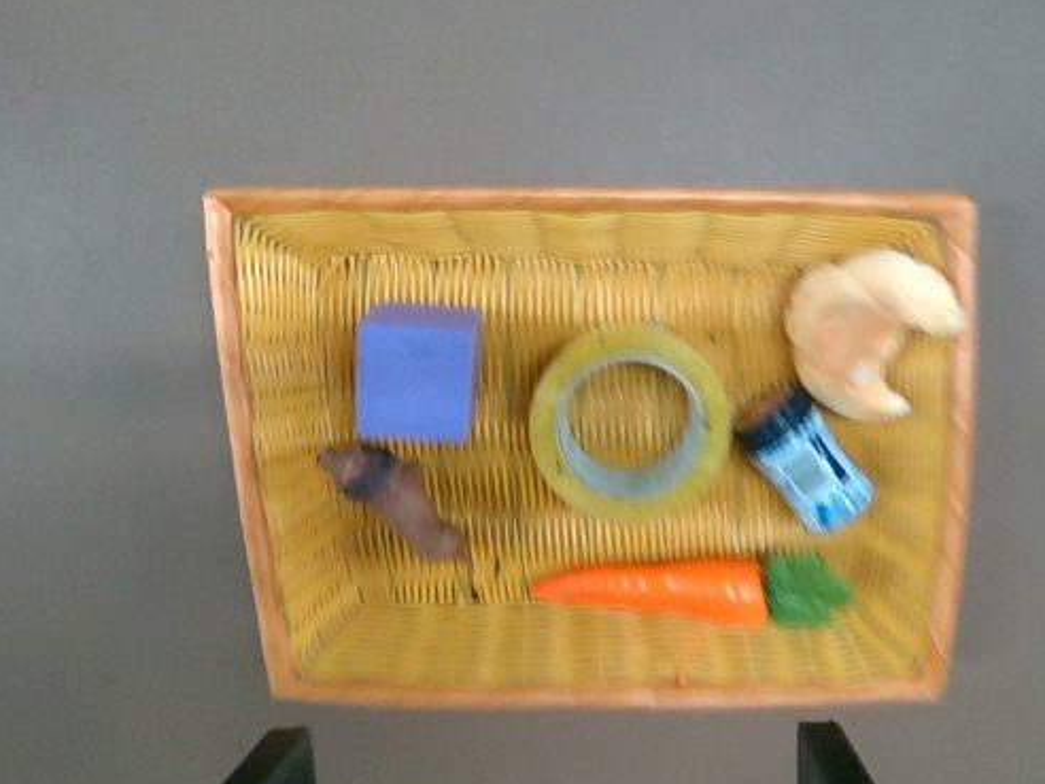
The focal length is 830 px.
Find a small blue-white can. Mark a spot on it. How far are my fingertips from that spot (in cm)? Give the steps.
Where the fingertips would meet: pixel (558, 736), depth ≈ 16.4 cm
Small blue-white can: pixel (784, 432), depth ≈ 46.8 cm
Ahead = object depth − fingertip depth = 46.8 − 16.4 = 30.4 cm
Right of the fingertips ≈ 10.9 cm
Down from the fingertips ≈ -6.2 cm
Total distance = √(ahead² + right² + down²) = √(30.4² + 10.9² + (-6.2)²) = 32.9 cm
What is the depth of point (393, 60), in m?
0.457
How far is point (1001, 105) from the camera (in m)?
0.465
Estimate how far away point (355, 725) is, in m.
0.545
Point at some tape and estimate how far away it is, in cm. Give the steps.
Location: (610, 491)
Edge pixels: (529, 422), (729, 422)
Size in pixels = 729 − 529 = 200 px
Actual size ≈ 11.1 cm
Distance from the camera = focal length × actual size ÷ size in pixels = 830 × 11.1 ÷ 200 = 46.1 cm
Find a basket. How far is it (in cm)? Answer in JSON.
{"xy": [364, 623], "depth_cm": 51.0}
